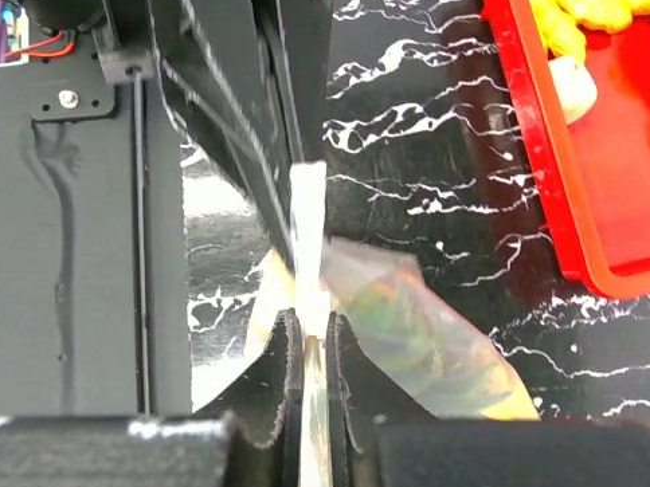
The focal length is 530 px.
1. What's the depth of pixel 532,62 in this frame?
About 34.1 cm.
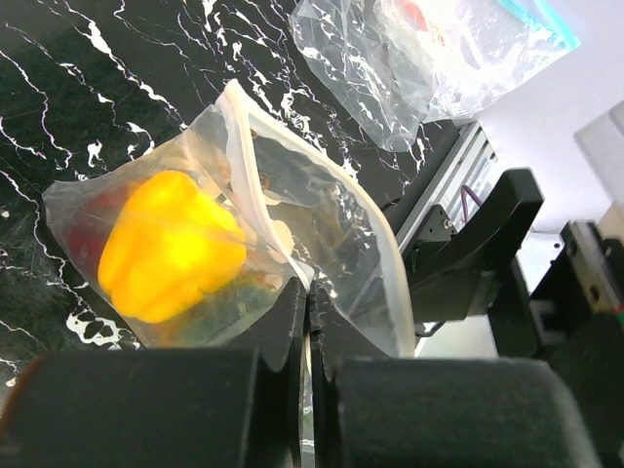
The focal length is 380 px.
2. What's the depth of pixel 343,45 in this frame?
About 49.5 cm.
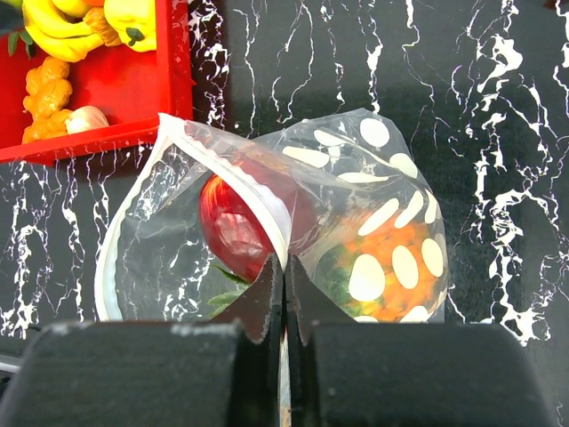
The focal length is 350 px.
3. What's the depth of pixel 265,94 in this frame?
About 40.2 cm.
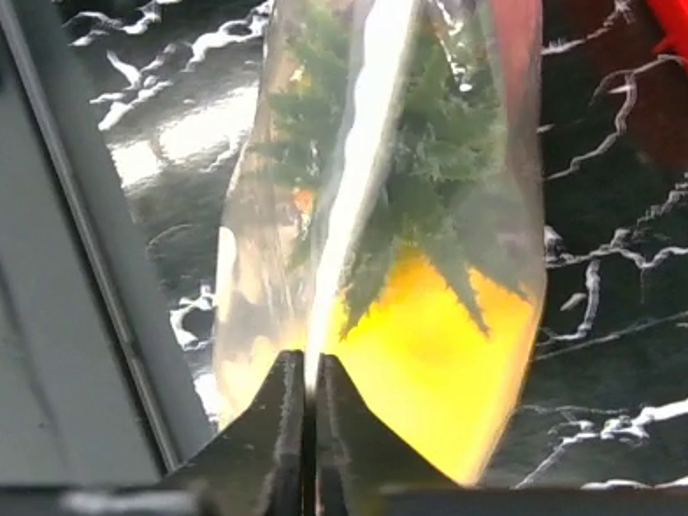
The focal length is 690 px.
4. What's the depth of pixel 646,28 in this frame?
About 32.3 cm.
